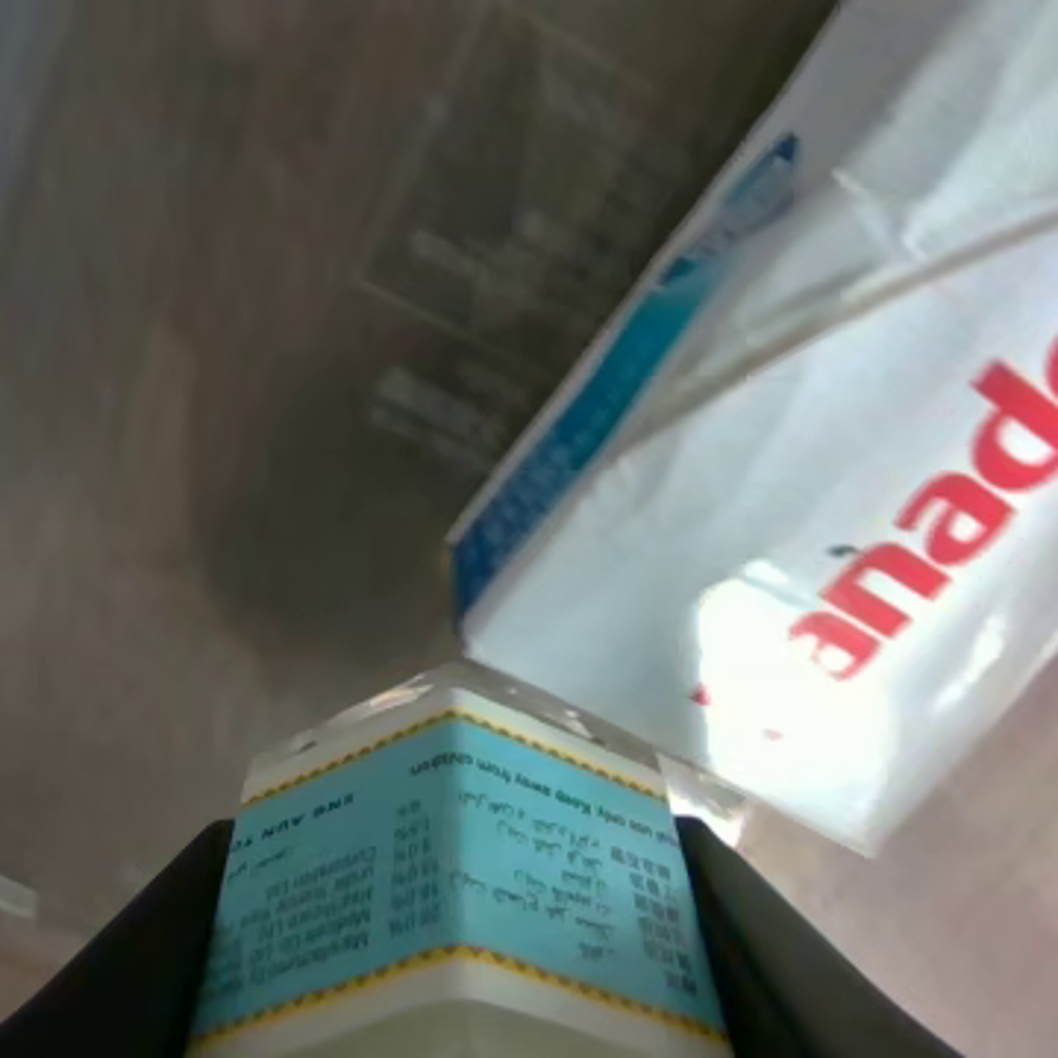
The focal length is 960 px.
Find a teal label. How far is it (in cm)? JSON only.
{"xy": [454, 850], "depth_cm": 6.9}
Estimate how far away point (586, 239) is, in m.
0.10
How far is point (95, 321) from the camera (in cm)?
9.6
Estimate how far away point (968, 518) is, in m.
0.07
